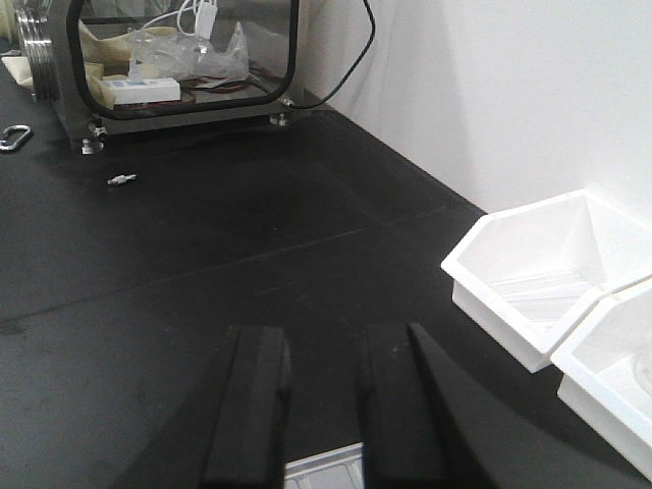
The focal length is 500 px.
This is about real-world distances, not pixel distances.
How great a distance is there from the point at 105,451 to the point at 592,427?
465 millimetres

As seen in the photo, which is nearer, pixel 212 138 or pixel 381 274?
pixel 381 274

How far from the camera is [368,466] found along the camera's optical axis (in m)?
0.086

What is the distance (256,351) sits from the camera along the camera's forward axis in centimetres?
10.1

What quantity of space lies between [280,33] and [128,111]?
35.0 cm

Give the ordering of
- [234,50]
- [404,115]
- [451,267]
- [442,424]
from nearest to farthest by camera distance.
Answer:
[442,424]
[451,267]
[404,115]
[234,50]

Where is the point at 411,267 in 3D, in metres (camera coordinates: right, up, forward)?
(0.124, -0.057, 0.733)

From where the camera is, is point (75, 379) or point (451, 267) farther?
point (451, 267)

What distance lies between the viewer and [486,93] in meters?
0.808

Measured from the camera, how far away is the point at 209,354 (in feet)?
1.844

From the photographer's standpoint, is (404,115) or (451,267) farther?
(404,115)

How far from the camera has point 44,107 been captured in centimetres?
106.6

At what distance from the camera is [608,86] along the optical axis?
642 mm

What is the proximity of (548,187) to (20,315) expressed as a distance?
718 millimetres

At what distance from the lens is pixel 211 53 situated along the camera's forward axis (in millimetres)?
1054

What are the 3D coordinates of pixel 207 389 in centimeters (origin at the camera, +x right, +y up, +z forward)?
(-2.1, -2.9, 9.0)

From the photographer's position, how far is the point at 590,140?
677 mm

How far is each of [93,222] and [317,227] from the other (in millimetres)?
331

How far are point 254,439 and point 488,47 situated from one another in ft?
2.687

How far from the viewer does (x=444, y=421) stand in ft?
0.264

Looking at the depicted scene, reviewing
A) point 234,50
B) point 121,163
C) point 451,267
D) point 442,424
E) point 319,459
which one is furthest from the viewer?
point 234,50

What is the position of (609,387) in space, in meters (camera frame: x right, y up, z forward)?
(0.257, -0.145, 0.460)

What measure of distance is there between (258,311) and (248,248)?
13.2cm
